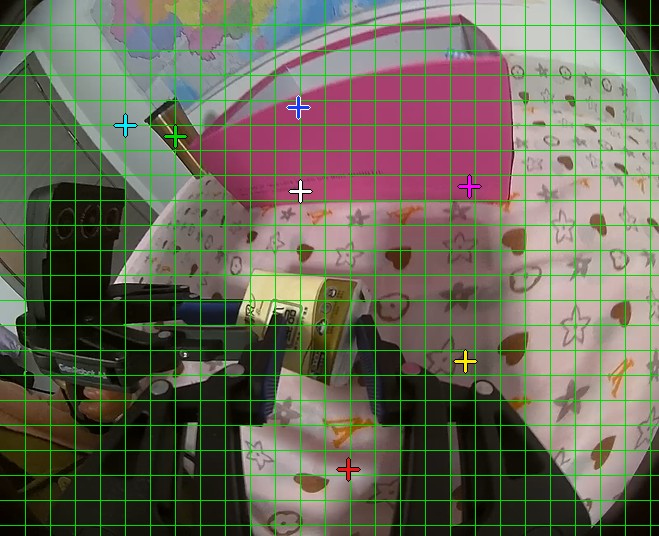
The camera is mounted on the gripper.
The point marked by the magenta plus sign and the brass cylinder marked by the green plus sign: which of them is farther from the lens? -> The brass cylinder marked by the green plus sign.
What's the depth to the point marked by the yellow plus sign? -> Roughly 10.5 cm.
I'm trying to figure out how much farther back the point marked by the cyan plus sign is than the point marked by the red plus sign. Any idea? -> Roughly 62.1 cm.
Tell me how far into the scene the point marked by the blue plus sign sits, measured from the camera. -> Roughly 14.7 cm.
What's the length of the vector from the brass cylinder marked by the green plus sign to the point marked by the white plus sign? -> Roughly 39.5 cm.
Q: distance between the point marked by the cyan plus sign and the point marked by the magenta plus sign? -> Roughly 120.0 cm.
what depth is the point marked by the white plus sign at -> Roughly 23.2 cm.
